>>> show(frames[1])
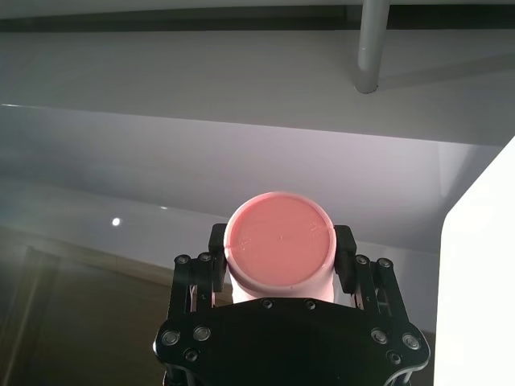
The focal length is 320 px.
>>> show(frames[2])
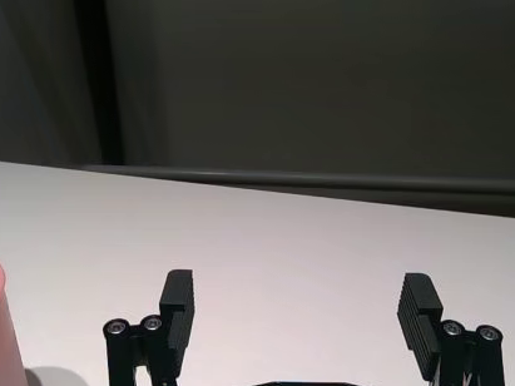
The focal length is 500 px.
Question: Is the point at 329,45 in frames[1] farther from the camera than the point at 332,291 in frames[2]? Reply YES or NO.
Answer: YES

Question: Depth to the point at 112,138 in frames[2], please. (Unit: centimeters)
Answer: 103.9 cm

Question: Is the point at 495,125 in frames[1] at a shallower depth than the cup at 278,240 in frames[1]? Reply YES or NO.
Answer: NO

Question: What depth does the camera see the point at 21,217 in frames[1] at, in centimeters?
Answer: 136.0 cm

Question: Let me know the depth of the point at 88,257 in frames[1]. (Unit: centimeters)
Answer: 120.7 cm

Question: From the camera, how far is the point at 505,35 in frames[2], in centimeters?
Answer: 83.0 cm

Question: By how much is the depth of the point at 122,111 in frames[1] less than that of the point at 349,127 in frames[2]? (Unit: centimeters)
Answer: 12.7 cm

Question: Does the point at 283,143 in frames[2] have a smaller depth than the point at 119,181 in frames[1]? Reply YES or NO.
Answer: YES

